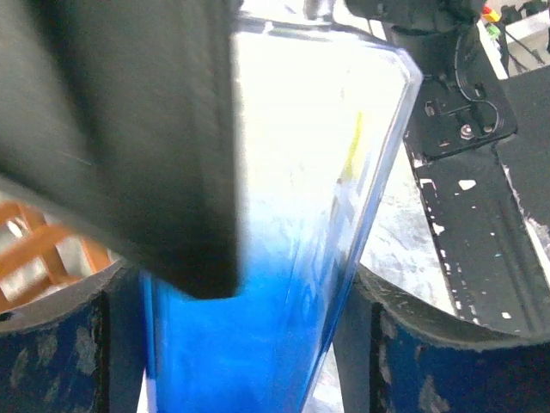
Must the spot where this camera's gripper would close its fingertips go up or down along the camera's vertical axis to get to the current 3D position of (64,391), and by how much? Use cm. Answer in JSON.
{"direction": "down", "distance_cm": 2.8}

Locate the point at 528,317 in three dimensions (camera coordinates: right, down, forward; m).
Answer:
(0.172, 0.076, 0.255)

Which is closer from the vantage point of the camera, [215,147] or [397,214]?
[215,147]

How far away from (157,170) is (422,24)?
0.821 ft

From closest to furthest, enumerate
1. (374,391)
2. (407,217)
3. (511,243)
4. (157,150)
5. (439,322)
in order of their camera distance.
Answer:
(157,150) < (439,322) < (374,391) < (511,243) < (407,217)

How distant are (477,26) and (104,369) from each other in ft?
1.095

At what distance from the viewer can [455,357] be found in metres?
0.073

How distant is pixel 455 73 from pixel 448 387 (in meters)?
0.290

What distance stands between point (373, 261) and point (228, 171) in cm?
7.8

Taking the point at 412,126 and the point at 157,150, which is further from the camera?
the point at 412,126

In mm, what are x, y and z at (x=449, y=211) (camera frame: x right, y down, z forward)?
(138, 4, 298)

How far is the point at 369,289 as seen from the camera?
11.2 centimetres

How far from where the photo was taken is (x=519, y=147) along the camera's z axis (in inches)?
11.26

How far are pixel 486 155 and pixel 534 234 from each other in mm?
69

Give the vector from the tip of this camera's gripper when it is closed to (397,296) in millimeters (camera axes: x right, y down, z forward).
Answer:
(46, 7, -44)

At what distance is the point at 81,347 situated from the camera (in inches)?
3.79

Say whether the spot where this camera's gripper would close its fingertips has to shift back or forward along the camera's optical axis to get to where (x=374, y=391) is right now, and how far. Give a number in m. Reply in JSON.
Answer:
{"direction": "back", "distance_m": 0.047}

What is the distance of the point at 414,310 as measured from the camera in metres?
0.092

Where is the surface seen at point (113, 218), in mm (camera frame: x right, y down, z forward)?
(-29, 2, 65)

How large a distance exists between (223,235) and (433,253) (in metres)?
0.262

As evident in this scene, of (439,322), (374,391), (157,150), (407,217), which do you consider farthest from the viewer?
(407,217)

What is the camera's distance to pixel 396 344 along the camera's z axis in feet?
0.308

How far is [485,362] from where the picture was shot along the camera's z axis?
2.52 inches

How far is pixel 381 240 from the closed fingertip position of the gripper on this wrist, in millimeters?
194

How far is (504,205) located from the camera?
0.923ft

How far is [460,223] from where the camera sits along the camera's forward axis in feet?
0.958
